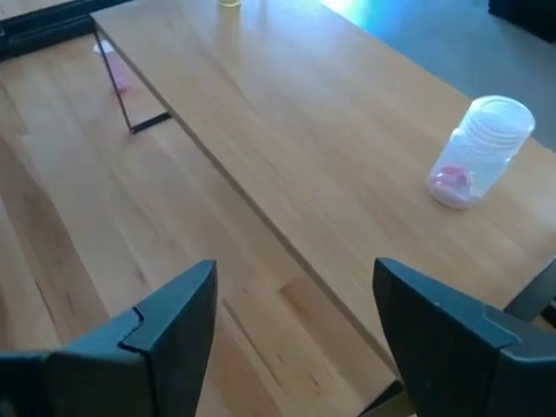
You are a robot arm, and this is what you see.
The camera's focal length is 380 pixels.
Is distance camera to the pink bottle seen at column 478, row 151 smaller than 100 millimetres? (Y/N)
N

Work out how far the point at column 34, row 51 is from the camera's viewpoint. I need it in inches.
21.5 inches

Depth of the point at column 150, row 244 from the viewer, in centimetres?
37.0 centimetres

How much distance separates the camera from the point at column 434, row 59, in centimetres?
203.5 centimetres

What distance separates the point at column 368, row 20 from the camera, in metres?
2.257 metres

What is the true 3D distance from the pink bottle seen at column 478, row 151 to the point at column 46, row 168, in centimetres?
43.0 centimetres

